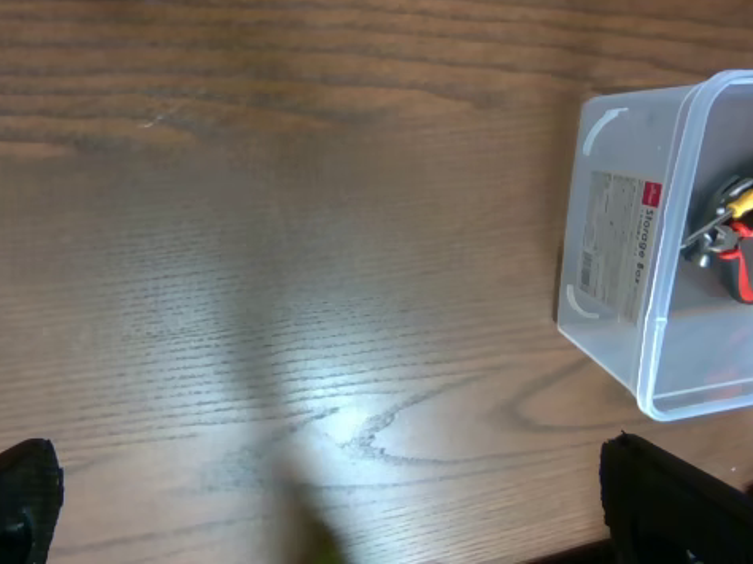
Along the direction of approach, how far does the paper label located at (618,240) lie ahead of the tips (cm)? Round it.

20 centimetres ahead.

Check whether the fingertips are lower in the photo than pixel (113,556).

No.

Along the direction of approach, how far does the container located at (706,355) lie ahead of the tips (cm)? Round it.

28 centimetres ahead.

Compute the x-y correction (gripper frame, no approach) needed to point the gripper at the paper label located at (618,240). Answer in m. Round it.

Shift 0.15 metres to the right and 0.04 metres down.

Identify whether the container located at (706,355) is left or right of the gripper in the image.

Right, I think.

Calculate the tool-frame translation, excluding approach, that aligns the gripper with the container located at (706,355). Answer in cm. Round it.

The alignment correction needed for the container located at (706,355) in the tool frame is 29 centimetres to the right and 17 centimetres down.

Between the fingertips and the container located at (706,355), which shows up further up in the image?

In the image, the container located at (706,355) appears further up.

